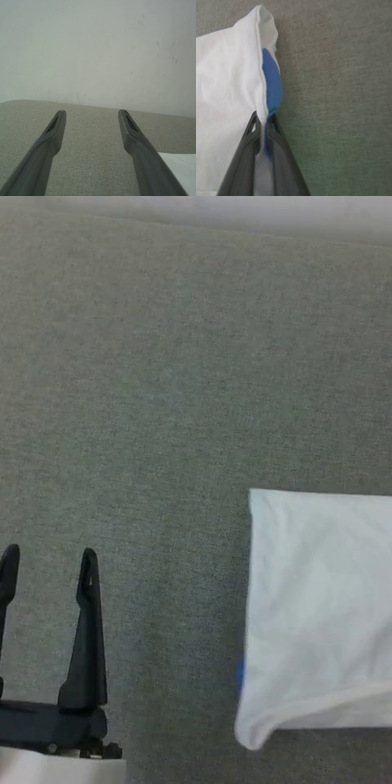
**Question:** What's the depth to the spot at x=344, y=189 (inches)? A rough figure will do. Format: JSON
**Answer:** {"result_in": 4}

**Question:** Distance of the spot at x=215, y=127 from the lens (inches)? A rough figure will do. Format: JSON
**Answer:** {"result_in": 4}

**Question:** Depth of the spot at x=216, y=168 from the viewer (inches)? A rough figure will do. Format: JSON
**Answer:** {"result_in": 4}

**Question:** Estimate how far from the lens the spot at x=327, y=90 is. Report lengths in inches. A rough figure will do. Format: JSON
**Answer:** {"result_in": 5}

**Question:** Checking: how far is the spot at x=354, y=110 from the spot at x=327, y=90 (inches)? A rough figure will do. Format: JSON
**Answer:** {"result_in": 1}

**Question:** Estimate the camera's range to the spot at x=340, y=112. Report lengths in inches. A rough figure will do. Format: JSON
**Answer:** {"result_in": 5}

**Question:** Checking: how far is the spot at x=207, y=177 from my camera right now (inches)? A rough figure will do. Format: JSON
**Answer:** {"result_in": 4}

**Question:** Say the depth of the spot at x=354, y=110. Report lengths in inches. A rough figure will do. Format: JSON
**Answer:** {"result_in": 5}

